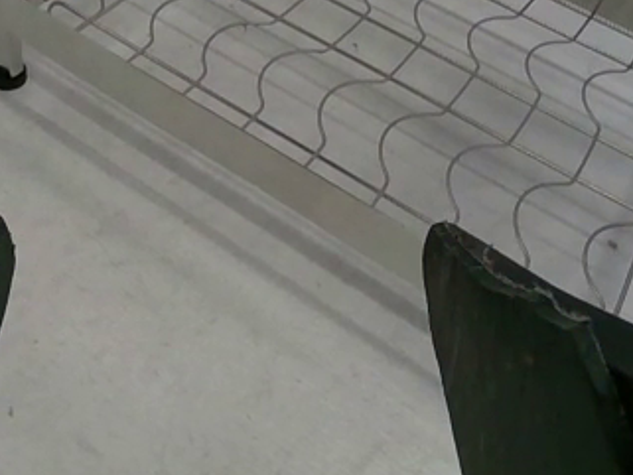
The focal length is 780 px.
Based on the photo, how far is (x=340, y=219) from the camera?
1.151ft

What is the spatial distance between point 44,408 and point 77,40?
17.8cm

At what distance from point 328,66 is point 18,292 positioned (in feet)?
0.828

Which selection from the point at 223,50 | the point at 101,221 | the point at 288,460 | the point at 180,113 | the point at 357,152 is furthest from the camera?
the point at 223,50

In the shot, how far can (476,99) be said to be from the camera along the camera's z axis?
516mm

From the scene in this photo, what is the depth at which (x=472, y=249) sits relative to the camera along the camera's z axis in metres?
0.129

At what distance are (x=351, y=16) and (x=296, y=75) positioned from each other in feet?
0.273

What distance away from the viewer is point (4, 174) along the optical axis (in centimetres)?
39.9

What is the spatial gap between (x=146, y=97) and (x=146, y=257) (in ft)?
0.264

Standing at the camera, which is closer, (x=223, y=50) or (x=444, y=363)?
(x=444, y=363)

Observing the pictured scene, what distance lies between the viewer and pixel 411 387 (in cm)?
37.7

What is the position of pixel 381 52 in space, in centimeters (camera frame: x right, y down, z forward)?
(4.4, -12.8, 52.7)

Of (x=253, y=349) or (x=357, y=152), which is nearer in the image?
(x=253, y=349)

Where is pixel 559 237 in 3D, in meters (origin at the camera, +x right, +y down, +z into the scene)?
(0.137, -0.001, 0.455)

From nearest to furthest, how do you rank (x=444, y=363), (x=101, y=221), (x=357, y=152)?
(x=444, y=363) < (x=101, y=221) < (x=357, y=152)

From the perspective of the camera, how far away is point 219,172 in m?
0.433

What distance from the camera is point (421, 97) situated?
0.504 m

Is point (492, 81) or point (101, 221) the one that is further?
point (492, 81)

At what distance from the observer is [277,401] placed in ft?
1.172

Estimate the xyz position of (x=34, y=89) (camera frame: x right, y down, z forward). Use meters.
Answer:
(-0.167, -0.087, 0.440)

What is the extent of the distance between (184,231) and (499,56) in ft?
0.915

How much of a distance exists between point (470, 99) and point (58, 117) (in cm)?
26.5

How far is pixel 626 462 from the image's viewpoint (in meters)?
0.077
